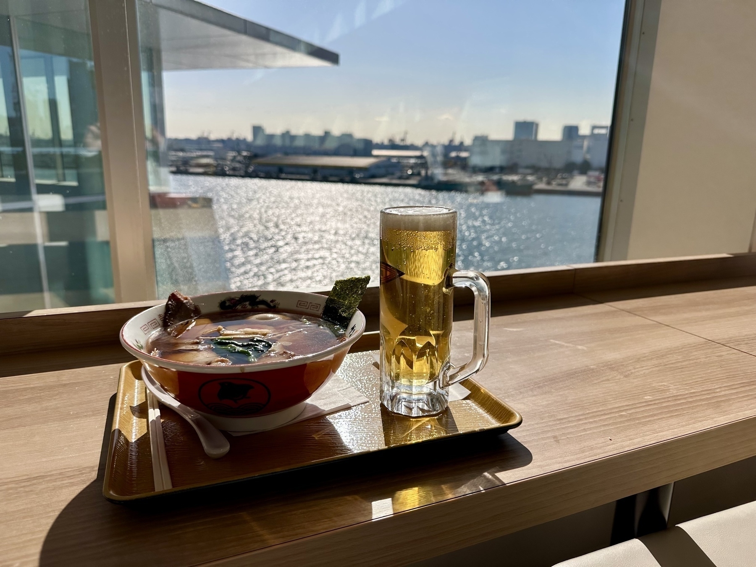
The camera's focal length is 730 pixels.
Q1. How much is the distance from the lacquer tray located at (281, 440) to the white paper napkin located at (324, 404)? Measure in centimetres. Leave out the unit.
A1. 6.9

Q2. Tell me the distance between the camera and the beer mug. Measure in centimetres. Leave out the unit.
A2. 64.3

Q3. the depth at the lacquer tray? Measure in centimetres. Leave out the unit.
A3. 59.2

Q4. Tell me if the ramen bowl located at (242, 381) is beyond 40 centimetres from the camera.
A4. yes

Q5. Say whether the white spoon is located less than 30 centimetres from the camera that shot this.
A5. no

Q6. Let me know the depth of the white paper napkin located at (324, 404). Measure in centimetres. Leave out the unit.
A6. 65.1

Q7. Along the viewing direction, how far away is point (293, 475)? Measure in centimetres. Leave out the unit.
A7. 55.4

